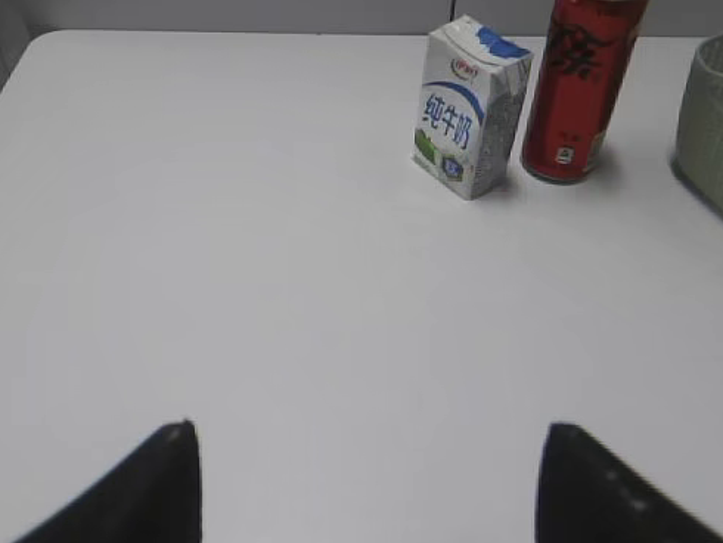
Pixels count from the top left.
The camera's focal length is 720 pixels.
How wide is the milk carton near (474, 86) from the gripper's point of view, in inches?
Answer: 2.6 in
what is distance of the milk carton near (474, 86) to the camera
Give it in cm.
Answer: Somewhere near 45.0 cm.
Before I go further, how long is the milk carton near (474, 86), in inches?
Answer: Probably 4.3 in.
